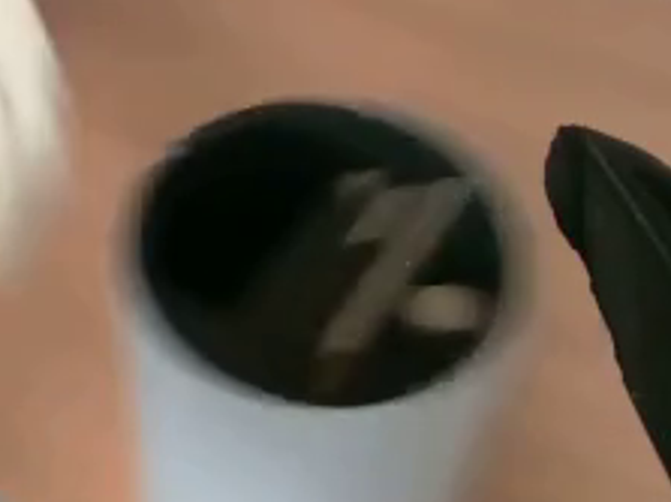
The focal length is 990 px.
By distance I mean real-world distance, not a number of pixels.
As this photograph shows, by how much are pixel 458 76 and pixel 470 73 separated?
10 mm

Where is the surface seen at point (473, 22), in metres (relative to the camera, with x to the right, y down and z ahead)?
(0.107, -0.186, 0.825)

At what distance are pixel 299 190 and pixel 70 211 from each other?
0.951 feet

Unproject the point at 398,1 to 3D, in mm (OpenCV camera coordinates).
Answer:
(50, -209, 838)

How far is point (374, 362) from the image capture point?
1.205ft

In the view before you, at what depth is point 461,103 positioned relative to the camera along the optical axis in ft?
2.49

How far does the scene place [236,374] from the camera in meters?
0.37

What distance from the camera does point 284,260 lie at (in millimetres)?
391

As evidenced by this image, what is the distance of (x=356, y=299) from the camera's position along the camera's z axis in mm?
381

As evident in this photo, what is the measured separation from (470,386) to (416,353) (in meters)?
0.02

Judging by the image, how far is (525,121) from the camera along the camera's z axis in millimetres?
749

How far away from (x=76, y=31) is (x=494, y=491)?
1.586ft

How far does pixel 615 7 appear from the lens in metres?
0.82

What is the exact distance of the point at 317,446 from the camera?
341mm

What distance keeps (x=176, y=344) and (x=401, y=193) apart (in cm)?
11.0

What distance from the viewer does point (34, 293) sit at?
60.5 cm

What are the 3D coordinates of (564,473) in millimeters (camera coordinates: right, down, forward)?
(115, 116, 565)

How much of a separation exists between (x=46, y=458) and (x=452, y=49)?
459mm
